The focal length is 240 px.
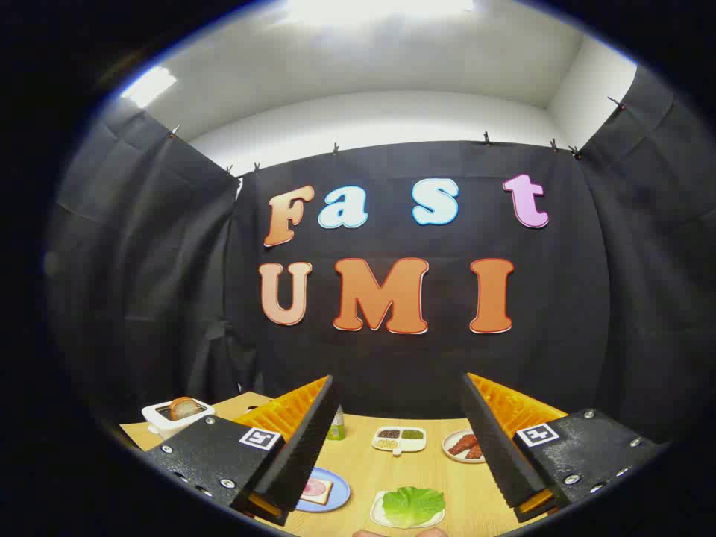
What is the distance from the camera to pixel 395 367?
855mm

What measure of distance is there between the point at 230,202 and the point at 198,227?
329 millimetres

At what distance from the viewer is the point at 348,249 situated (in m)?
1.036

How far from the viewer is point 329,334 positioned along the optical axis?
38.52 inches

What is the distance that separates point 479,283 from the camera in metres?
0.836

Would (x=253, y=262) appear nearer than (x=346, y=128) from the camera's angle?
Yes

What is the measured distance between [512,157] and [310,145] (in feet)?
4.726

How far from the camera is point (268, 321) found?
43.95 inches

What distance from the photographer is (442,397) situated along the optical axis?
76.5cm

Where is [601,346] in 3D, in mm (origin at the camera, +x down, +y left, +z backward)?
(378, -1008, -587)

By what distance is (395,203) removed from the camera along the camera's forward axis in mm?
1029

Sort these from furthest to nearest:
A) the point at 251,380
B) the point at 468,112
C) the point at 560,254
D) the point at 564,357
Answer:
1. the point at 468,112
2. the point at 251,380
3. the point at 560,254
4. the point at 564,357

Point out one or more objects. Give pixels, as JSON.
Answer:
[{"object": "leafy greens", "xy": [412, 505]}, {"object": "blue plate", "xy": [335, 494]}, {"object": "small green bottle", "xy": [336, 425]}, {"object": "wooden table", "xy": [363, 466]}, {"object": "small white tray", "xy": [380, 514]}, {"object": "white toaster", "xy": [163, 421]}]

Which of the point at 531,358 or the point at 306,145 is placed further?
the point at 306,145

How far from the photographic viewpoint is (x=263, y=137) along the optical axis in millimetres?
1974

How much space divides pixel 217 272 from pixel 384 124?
1744 mm

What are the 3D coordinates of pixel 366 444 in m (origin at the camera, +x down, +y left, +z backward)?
(0.608, 0.005, -0.556)

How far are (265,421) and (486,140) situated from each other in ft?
4.812
